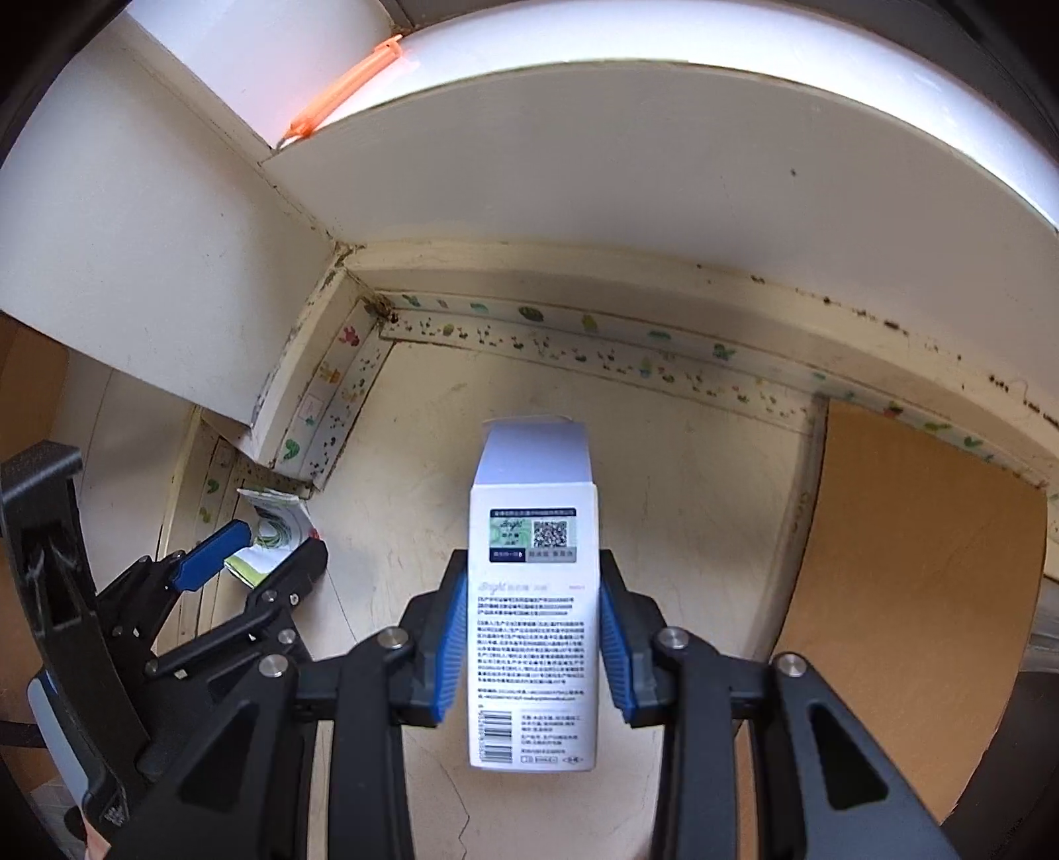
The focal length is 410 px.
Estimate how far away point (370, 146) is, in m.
0.099
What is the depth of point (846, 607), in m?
0.099
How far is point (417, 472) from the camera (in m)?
0.171
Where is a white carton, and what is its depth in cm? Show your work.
Pixel: (535, 518)
Opposite edges: (468, 595), (598, 595)
Apparent size = 598 - 468 = 130 px
Real size: about 3.2 cm
Depth = focal length * real size / apparent size = 410 * 3.2 / 130 = 10.1 cm
